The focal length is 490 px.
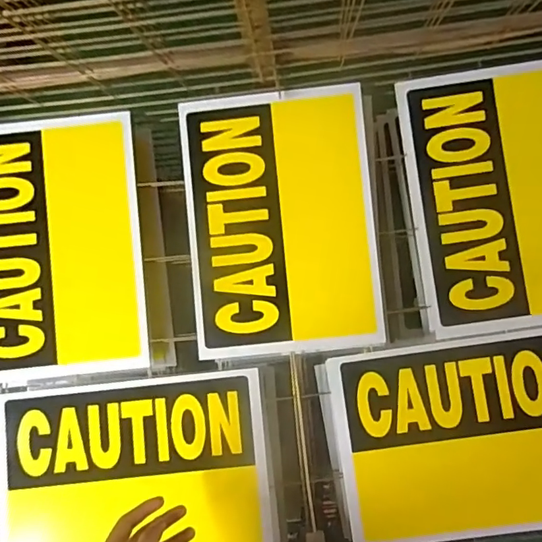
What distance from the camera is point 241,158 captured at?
27.77 inches

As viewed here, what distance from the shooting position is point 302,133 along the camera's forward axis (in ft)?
2.27

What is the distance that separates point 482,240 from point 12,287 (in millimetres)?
639

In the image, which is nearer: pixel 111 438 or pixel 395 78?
pixel 111 438

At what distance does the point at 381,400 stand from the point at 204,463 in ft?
0.81

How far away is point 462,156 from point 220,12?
34.3 centimetres

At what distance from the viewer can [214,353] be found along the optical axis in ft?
2.17

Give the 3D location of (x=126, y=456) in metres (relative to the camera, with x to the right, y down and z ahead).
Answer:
(-0.188, 0.246, 0.637)

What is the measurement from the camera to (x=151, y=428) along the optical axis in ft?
2.11

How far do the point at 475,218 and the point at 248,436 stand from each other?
1.369ft

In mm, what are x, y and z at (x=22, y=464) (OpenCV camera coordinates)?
(-321, 254, 641)

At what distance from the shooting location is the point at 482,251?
0.64 metres

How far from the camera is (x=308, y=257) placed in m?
0.66

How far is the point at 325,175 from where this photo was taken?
0.68 meters

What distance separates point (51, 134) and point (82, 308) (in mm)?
242

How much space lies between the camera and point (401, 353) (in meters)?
0.63

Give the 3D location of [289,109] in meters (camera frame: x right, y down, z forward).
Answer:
(0.029, -0.214, 0.701)

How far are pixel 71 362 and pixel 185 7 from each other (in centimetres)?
45.0

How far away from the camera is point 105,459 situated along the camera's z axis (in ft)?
2.09

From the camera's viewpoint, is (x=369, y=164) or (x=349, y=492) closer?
(x=349, y=492)
